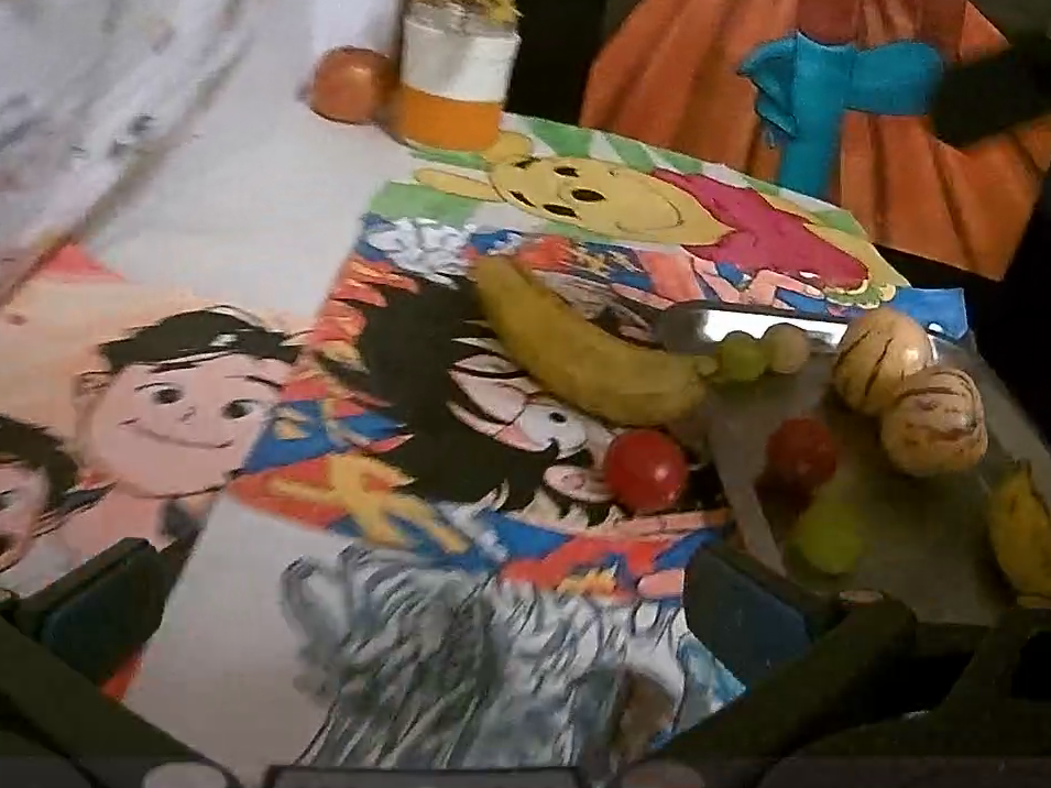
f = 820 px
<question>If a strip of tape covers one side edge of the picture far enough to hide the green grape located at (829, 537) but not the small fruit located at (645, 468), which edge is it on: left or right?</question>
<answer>right</answer>
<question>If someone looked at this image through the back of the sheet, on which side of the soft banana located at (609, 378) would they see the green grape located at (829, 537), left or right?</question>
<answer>left</answer>
